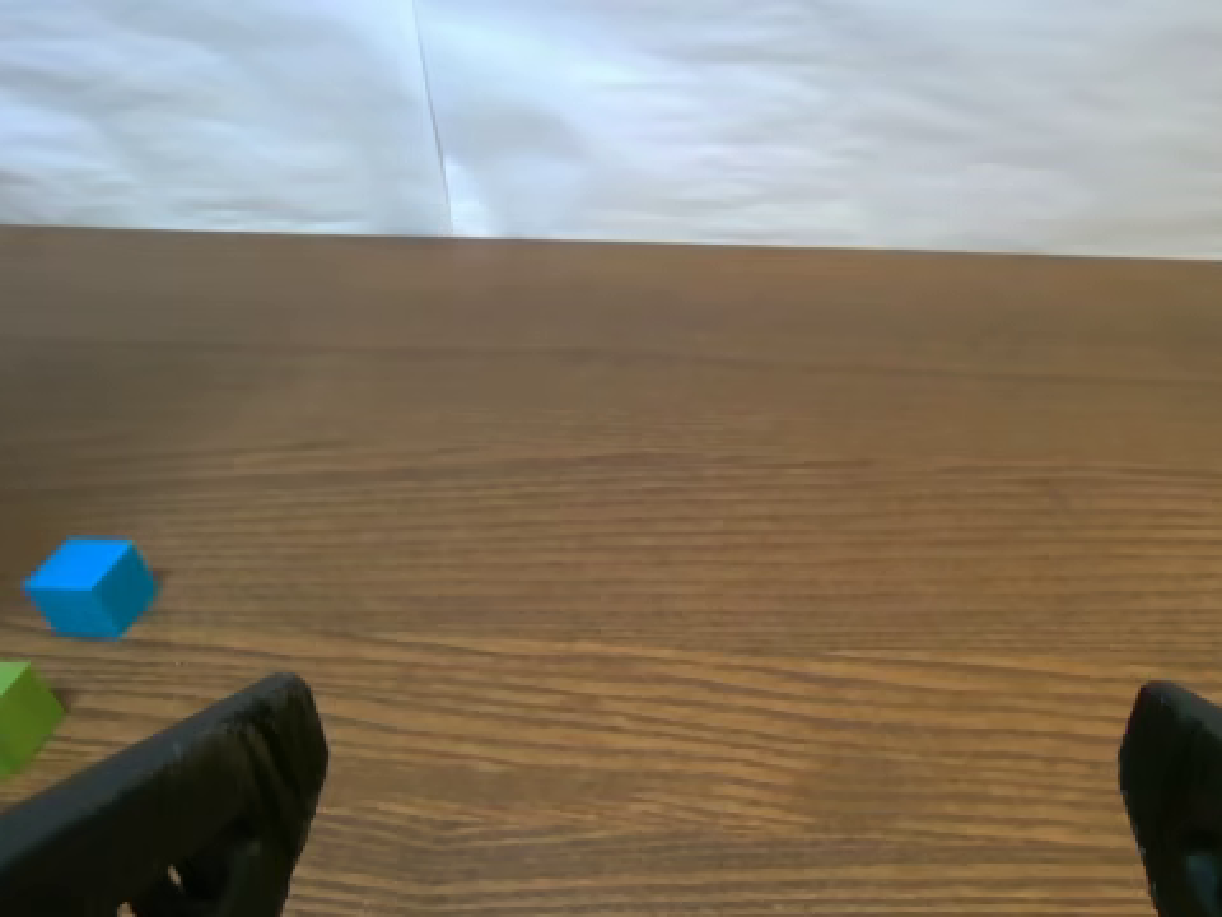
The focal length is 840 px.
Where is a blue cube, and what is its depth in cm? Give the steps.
Pixel: (92, 587)
Opposite edges: (53, 629), (134, 548)
Apparent span = √((134 − 53)² + (629 − 548)²) = 115 px
True span ≈ 4.1 cm
Distance from the camera = focal length × true span / apparent span = 840 × 4.1 / 115 = 29.9 cm
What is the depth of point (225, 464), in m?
0.401
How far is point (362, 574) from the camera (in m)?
0.343
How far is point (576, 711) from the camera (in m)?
0.291
